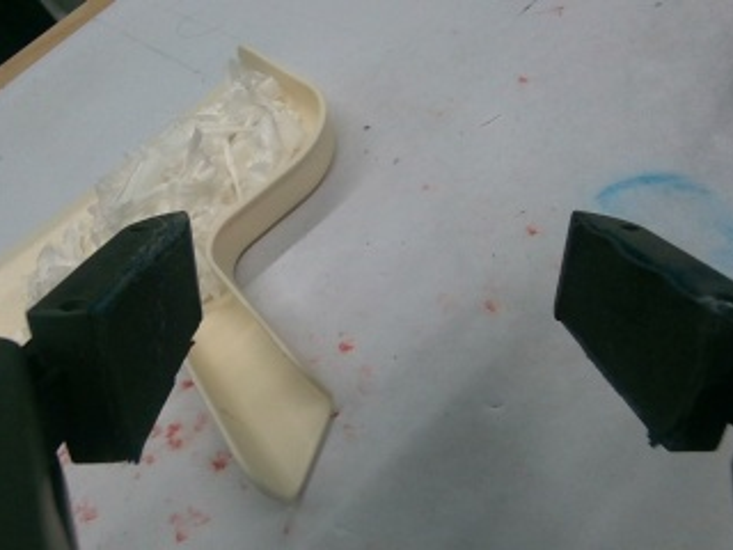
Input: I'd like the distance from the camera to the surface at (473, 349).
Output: About 144 millimetres.
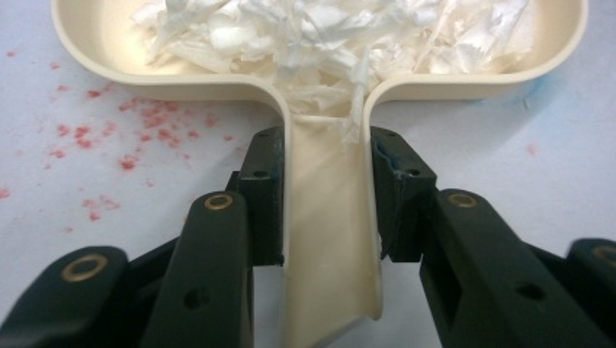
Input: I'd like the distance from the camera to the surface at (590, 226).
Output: About 115 millimetres.
